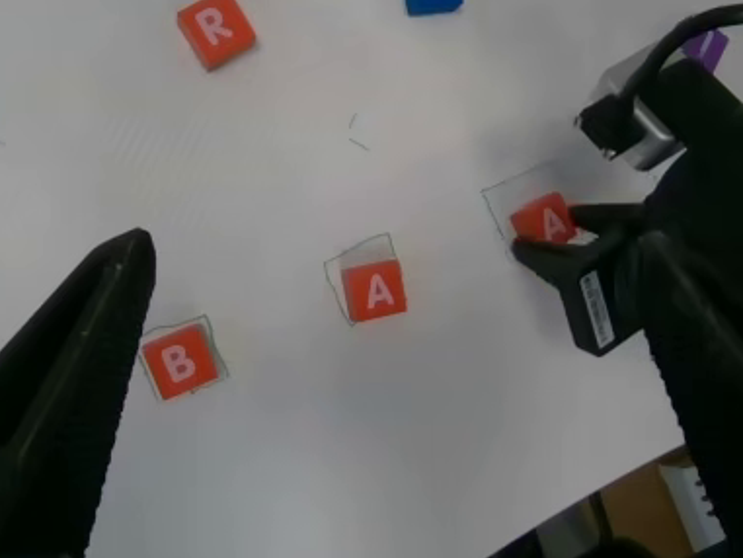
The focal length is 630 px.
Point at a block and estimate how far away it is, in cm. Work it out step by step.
Pixel: (217, 30)
Endpoints: (200, 1), (233, 57)
Apparent size = √((233 − 200)² + (57 − 1)²) = 65 px
Physical size ≈ 3.1 cm
Depth = focal length × physical size / apparent size = 630 × 3.1 / 65 = 30.0 cm
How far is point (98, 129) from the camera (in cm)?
32.0
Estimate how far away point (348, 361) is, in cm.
35.6
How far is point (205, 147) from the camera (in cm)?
33.4
